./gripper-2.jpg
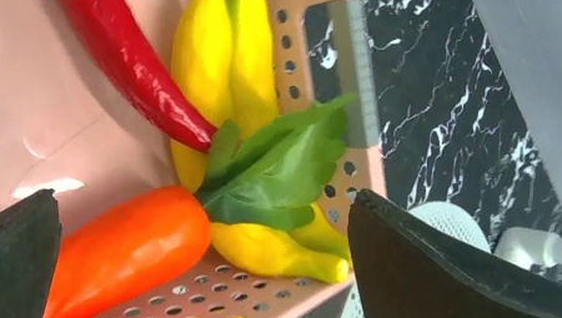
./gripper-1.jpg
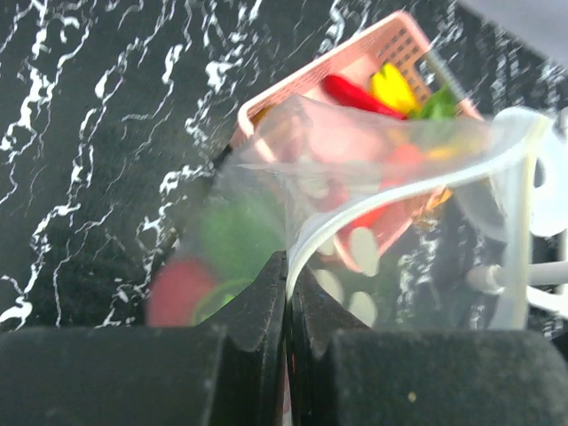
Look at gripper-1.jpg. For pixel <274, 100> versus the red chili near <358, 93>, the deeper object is the red chili near <358, 93>.
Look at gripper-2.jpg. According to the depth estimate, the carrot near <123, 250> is 9.3 inches from the camera.
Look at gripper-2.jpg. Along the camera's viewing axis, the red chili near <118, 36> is 9.3 inches out.
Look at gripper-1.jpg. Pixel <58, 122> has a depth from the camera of 15.4 inches.
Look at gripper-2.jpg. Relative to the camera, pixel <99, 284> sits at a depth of 9.1 inches.
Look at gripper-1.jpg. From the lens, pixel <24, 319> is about 13.7 inches away.
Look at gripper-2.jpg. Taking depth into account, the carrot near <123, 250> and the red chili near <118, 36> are 3.8 inches apart.
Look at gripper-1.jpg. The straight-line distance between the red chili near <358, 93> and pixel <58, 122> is 13.6 inches.
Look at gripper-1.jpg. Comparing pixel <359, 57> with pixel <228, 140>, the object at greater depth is pixel <359, 57>.
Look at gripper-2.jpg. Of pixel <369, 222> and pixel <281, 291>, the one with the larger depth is pixel <281, 291>.
